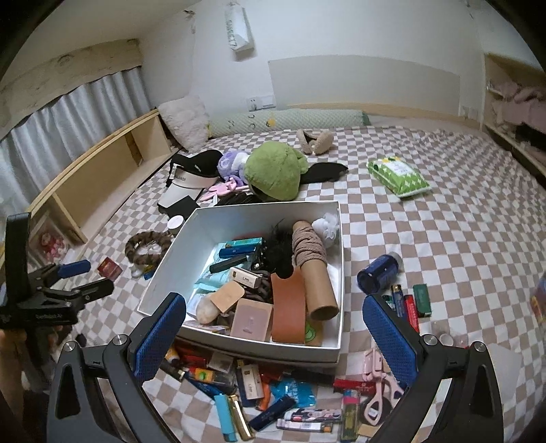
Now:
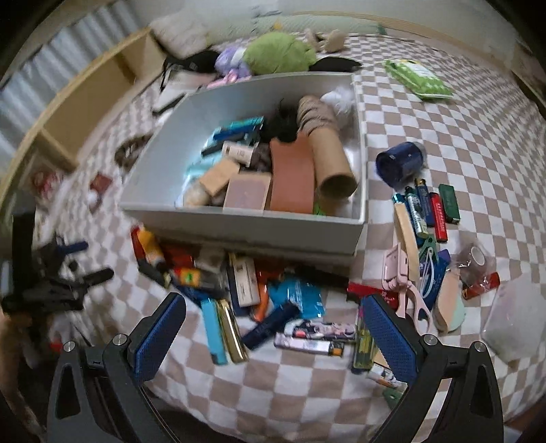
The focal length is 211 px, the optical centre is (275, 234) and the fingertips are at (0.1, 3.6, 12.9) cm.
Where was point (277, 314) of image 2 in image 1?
[277, 405]
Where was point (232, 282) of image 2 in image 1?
[240, 381]
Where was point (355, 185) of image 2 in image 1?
[338, 310]
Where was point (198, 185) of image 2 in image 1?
[209, 302]
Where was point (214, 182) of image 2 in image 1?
[223, 302]
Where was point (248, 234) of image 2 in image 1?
[255, 351]
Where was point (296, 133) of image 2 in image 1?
[291, 262]
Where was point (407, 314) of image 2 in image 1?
[384, 397]
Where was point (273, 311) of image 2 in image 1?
[274, 403]
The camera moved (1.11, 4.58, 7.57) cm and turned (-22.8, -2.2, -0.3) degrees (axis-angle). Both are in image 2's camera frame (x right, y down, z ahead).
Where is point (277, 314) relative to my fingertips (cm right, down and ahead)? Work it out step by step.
Match in image 1: (277, 405)
Lens distortion: too large to triangulate
Depth by eye ≈ 22.2 cm
Right of the camera ≈ 0.2 cm
Down from the camera ≈ 8.9 cm
From the fingertips = (right, down, depth) - fingertips = (0.2, 8.9, 22.2) - (0.1, 3.6, 12.9) = (0.1, 5.3, 9.3) cm
Between the fingers? no
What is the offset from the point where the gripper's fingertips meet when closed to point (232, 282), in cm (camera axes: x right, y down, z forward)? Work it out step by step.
Match in image 1: (240, 381)
Lens distortion: too large to triangulate
Depth by eye ≈ 25.5 cm
Right of the camera ≈ -5.4 cm
Down from the camera ≈ 6.0 cm
From the fingertips = (right, down, depth) - fingertips = (-5.4, 6.0, 25.5) - (0.1, 3.6, 12.9) = (-5.5, 2.4, 12.6) cm
Between the fingers? no
